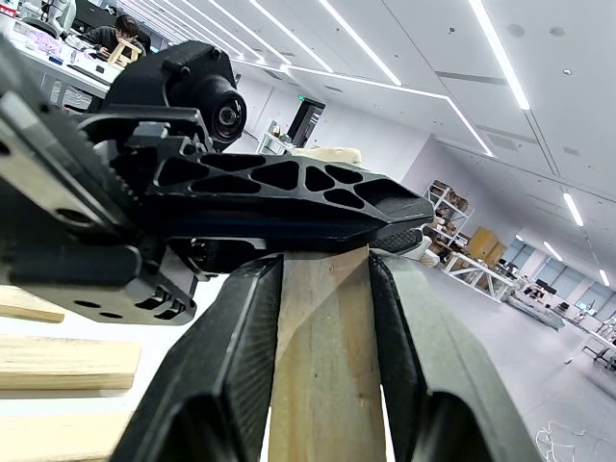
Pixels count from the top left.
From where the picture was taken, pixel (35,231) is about 3.3 in away.
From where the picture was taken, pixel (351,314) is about 3.4 in away.
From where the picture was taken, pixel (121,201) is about 3.1 in away.
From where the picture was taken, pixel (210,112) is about 7.3 in away.
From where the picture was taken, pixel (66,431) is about 8.1 in away.
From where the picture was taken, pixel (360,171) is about 4.0 in away.
